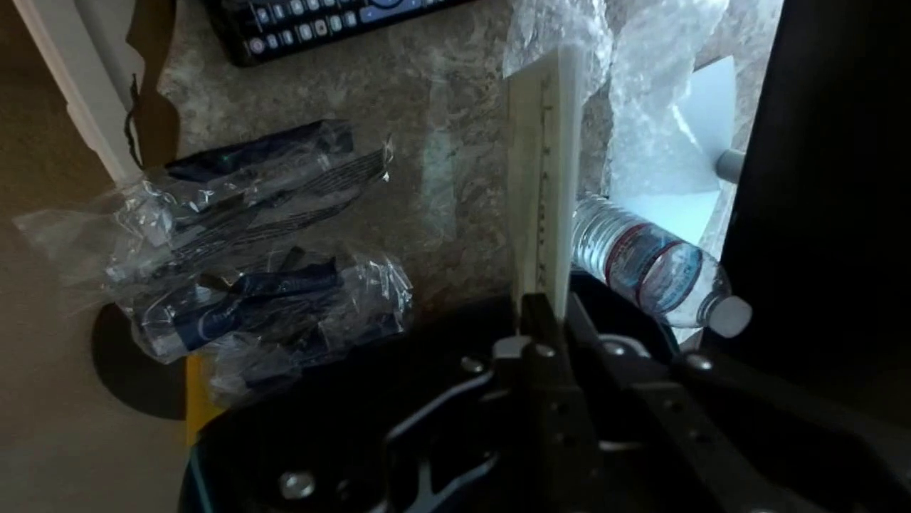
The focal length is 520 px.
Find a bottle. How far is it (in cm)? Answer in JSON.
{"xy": [653, 268], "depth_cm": 40.5}
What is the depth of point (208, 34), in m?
0.298
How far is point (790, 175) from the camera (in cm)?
42.7
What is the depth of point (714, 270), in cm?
41.1
